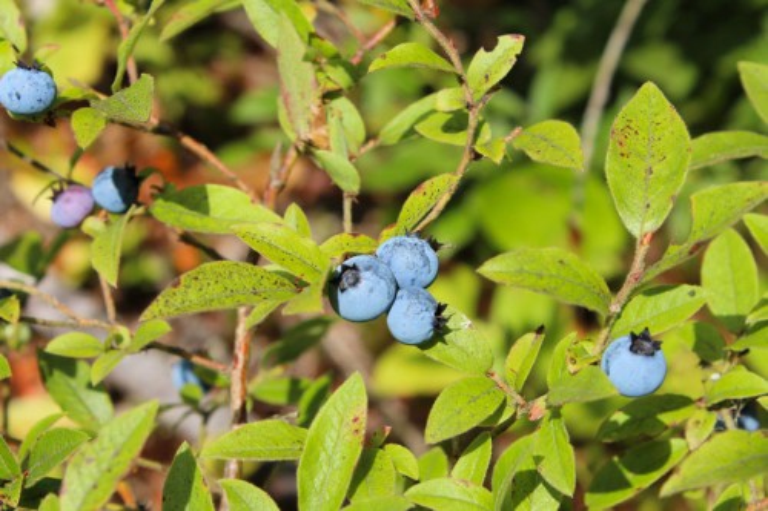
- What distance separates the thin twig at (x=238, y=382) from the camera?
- About 0.237 m.
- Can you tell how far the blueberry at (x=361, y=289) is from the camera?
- It's 0.188 m away.
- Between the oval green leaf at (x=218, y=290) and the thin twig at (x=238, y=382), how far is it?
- That's roughly 0.049 m.
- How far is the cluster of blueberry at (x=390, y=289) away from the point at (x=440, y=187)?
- Best guess: 0.020 m.
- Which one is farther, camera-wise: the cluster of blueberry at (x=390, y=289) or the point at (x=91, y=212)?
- The point at (x=91, y=212), I'd say.
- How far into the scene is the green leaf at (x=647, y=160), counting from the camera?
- Somewhere near 0.203 m.
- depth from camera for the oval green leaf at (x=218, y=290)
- I'd say 0.191 m.
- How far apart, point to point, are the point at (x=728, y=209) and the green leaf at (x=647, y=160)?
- I'd say 0.014 m.
